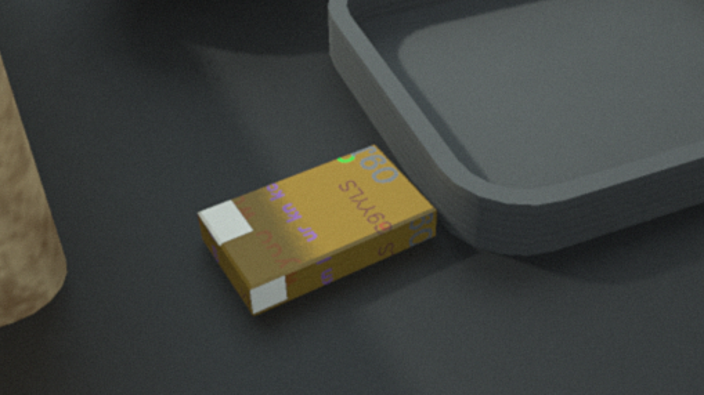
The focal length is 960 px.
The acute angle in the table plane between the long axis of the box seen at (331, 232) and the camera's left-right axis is 30 degrees.
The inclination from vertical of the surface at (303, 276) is 0 degrees.
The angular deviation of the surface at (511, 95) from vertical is 90 degrees.
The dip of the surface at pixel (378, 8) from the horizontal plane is 90 degrees.
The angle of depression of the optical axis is 43 degrees.
